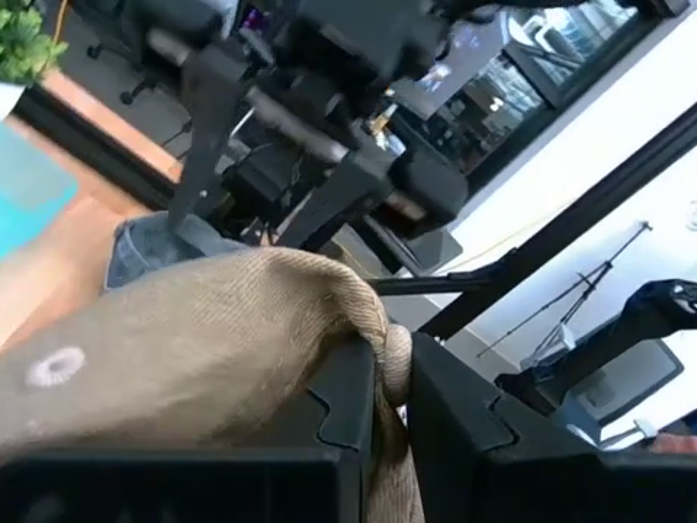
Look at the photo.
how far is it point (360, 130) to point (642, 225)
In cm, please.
They're about 400.8 centimeters apart.
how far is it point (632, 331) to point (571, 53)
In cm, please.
They're about 319.7 centimeters apart.
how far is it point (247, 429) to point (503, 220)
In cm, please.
They're about 377.7 centimeters apart.
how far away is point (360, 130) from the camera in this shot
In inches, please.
It's roughly 10.1 inches from the lens.
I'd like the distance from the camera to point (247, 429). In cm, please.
10.7 centimeters.
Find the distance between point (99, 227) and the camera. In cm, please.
56.7 centimeters or so.
